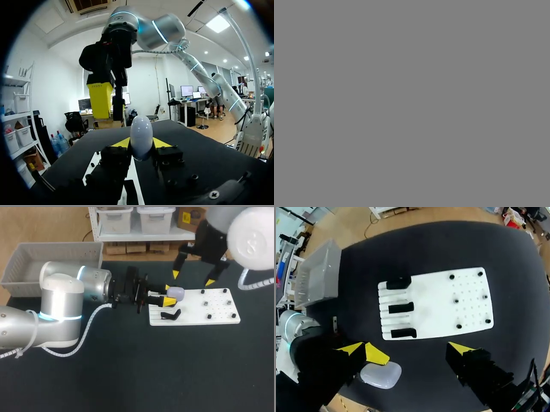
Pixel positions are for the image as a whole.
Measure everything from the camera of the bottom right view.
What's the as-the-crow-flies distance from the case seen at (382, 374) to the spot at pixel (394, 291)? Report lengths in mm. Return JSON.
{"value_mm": 216}
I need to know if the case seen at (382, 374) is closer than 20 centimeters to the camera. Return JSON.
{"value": true}
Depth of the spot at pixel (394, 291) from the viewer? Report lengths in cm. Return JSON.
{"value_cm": 29.1}
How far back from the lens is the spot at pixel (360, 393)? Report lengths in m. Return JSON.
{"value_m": 0.322}
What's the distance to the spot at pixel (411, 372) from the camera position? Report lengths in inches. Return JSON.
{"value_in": 11.1}
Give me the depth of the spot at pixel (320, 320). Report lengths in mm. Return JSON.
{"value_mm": 370}
